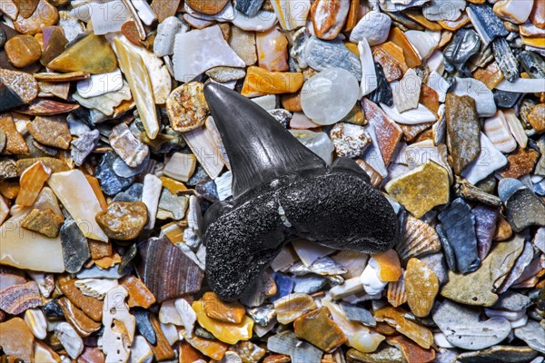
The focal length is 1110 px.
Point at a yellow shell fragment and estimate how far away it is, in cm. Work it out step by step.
Location: (139, 86)
Edge pixels: (116, 38), (156, 135)
Apparent span = √((156 - 116)² + (135 - 38)²) = 105 px
Physical span ≈ 1.4 cm
Distance = focal length · physical span / apparent span = 1110 · 1.4 / 105 = 14.8 cm
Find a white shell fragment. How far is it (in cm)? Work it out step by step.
Location: (78, 201)
Edge pixels: (61, 172), (104, 241)
Apparent span = √((104 - 61)² + (241 - 172)²) = 81 px
Physical span ≈ 1.1 cm
Distance = focal length · physical span / apparent span = 1110 · 1.1 / 81 = 15.1 cm
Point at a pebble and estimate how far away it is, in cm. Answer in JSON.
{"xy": [462, 130], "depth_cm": 14.2}
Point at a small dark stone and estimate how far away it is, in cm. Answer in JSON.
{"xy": [461, 234], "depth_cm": 14.3}
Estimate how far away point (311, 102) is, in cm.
14.1
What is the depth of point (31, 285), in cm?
14.8
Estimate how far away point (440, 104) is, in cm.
14.4
